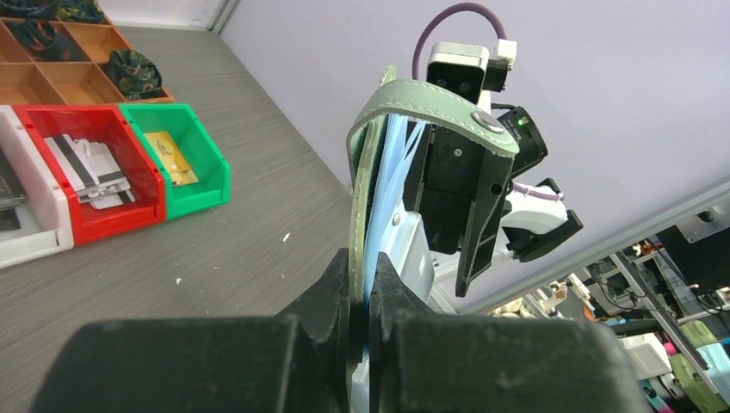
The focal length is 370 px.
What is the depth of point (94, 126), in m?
0.536
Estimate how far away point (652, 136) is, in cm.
69.7
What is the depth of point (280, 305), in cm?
63.8
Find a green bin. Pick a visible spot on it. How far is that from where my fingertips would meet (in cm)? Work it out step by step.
Where the fingertips would meet: at (358, 253), depth ≈ 14.9 cm
Green bin: at (170, 118), depth ≈ 62.9 cm
Ahead = object depth - fingertip depth = 62.9 - 14.9 = 48.0 cm
Right of the fingertips ≈ -32.7 cm
Down from the fingertips ≈ -17.2 cm
Distance = √(ahead² + right² + down²) = √(48.0² + (-32.7)² + (-17.2)²) = 60.6 cm
